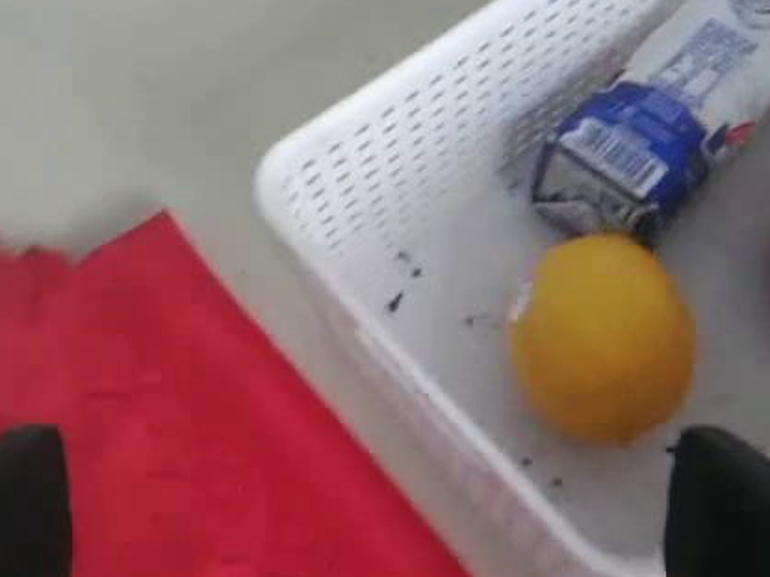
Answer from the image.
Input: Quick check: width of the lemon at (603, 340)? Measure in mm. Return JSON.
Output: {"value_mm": 56}
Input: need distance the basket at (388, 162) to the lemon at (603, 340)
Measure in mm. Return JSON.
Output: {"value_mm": 84}
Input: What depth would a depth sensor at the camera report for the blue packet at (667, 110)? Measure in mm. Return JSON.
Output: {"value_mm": 293}
